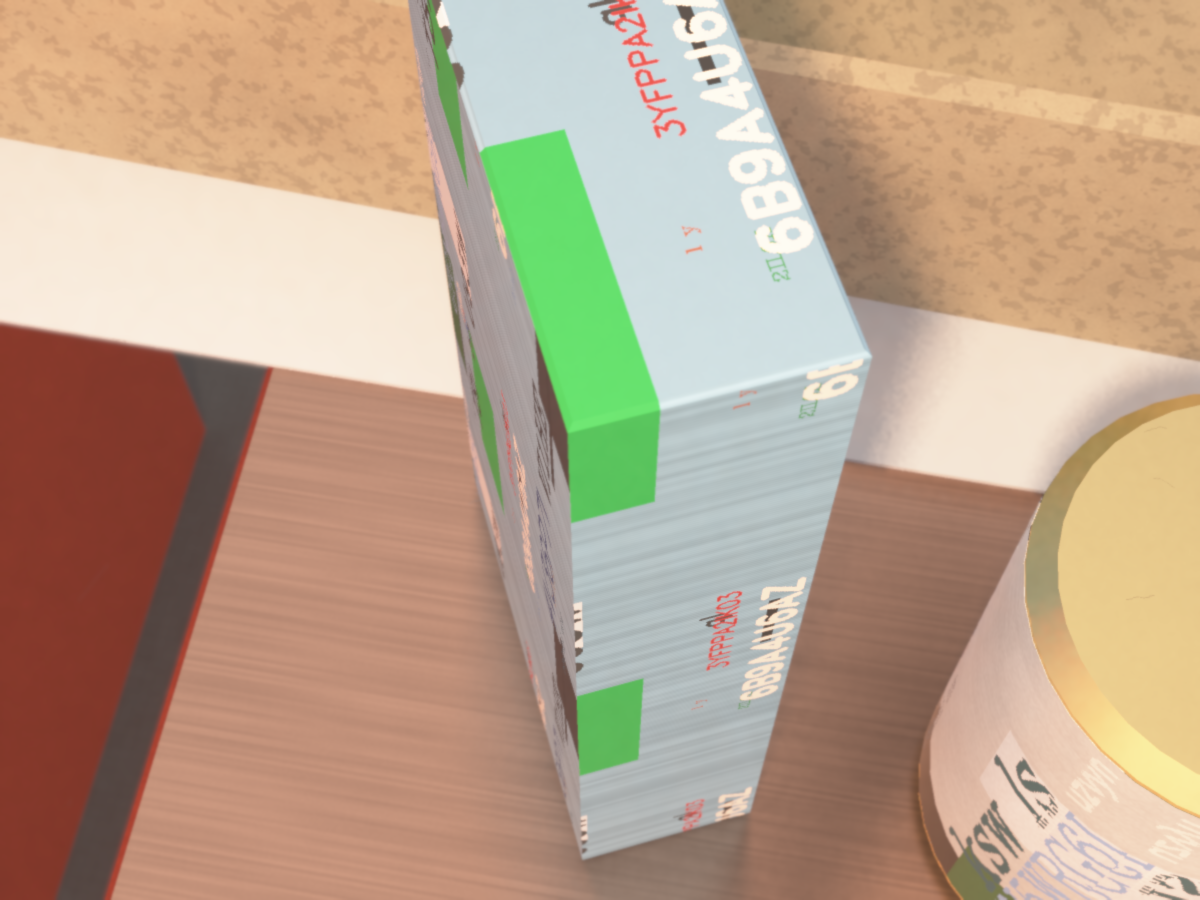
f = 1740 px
The point at (557, 285) is at a depth of 20.1 cm.
The point at (1097, 663) is at a depth of 25.8 cm.
The point at (946, 833) is at a depth of 33.8 cm.
The point at (871, 123) is at a depth of 36.1 cm.
The box at (638, 383) is at a depth of 19.5 cm.
The point at (1163, 75) is at a depth of 44.5 cm.
From the look of it, the point at (1039, 482) is 39.4 cm from the camera.
